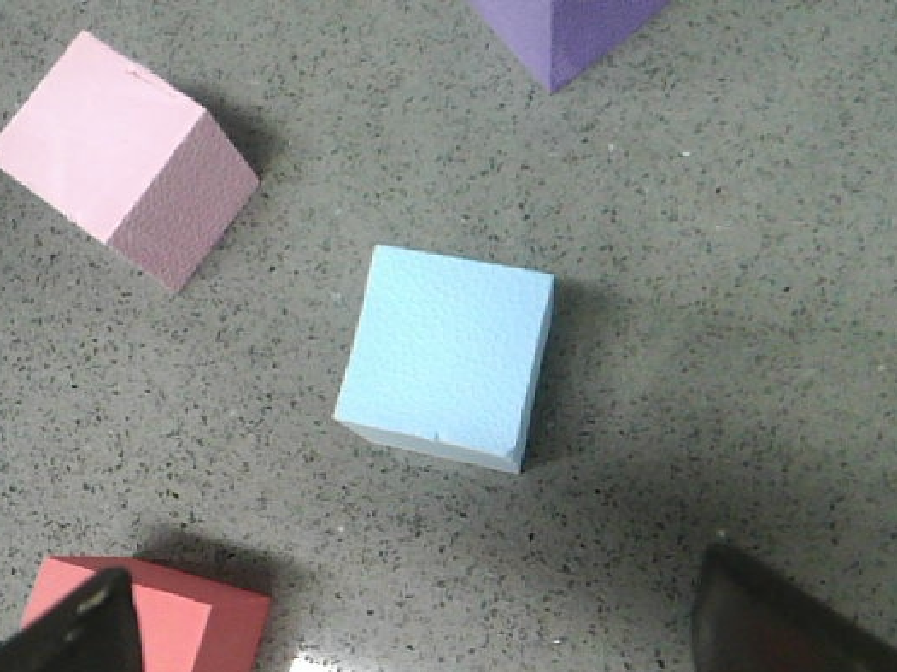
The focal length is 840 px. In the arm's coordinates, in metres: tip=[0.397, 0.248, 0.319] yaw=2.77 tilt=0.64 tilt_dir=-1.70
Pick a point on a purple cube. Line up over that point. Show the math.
Purple cube: pixel (557, 35)
Going straight down, the gripper lands at: (526, 616)
Offset right in the image: about 0.025 m
Offset up in the image: about 0.204 m
Image right, in the arm's axes = (cos(yaw), sin(yaw)) = (cos(2.77), sin(2.77)) = (-0.932, 0.363)
Image up, in the arm's axes = (-sin(yaw), cos(yaw)) = (-0.363, -0.932)
Move = offset right * image right + offset up * image up = 0.025 * (-0.932, 0.363) + 0.204 * (-0.363, -0.932) = (-0.097, -0.181) m
Target = tip + move = (0.397, 0.248) + (-0.097, -0.181) = (0.300, 0.067) m
Length of the move = sqrt((-0.097)^2 + (-0.181)^2) = 0.205 m
Lined up to begin with (within 0.02 m)? 0.205 >= 0.02, so no
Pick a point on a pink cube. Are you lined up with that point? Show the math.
Pink cube: pixel (105, 141)
Going straight down, the gripper lands at: (526, 616)
Offset right in the image: about -0.135 m
Offset up in the image: about 0.165 m
Image right, in the arm's axes = (cos(yaw), sin(yaw)) = (cos(2.77), sin(2.77)) = (-0.932, 0.363)
Image up, in the arm's axes = (-sin(yaw), cos(yaw)) = (-0.363, -0.932)
Move = offset right * image right + offset up * image up = -0.135 * (-0.932, 0.363) + 0.165 * (-0.363, -0.932) = (0.066, -0.203) m
Target = tip + move = (0.397, 0.248) + (0.066, -0.203) = (0.463, 0.045) m
Length of the move = sqrt(0.066^2 + (-0.203)^2) = 0.213 m
Lined up (within 0.02 m)? 0.213 >= 0.02, so no
